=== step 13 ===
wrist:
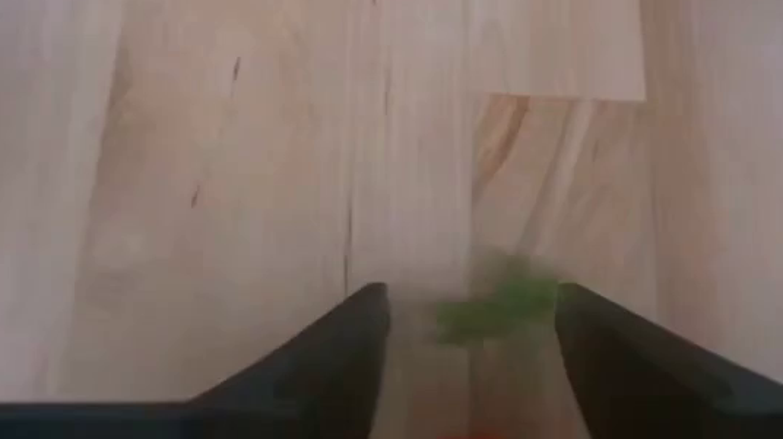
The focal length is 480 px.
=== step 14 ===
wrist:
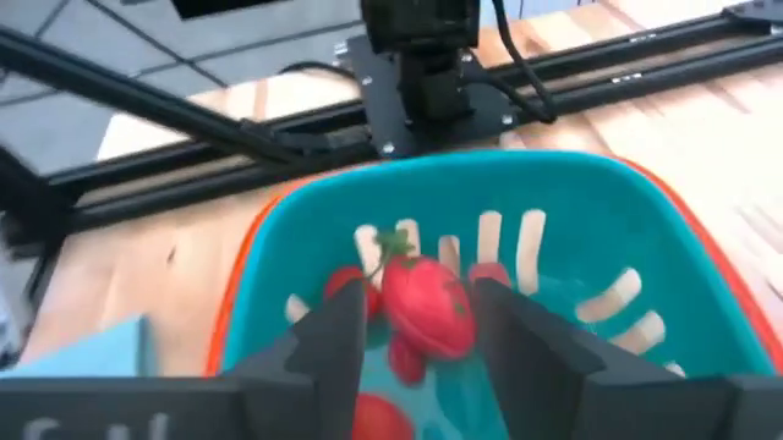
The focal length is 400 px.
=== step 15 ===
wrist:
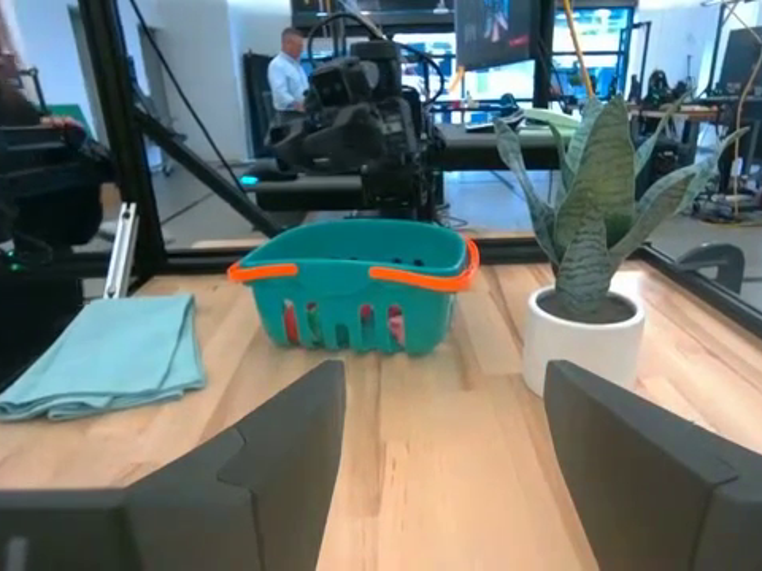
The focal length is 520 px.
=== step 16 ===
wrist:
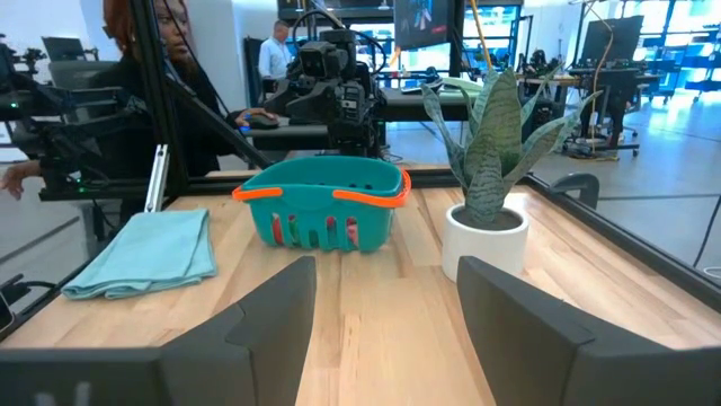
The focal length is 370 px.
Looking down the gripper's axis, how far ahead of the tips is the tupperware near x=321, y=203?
About 341 millimeters, forward only.
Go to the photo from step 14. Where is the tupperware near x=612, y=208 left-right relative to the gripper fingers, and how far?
It comes to 110 millimeters right.
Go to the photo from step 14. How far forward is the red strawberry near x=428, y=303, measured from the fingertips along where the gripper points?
That'd be 102 millimeters.
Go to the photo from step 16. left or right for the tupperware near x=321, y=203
I'd say left.
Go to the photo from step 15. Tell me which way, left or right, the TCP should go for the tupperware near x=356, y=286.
Going by the photo, left.
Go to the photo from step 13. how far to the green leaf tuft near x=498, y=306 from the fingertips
That's about 6 millimeters.
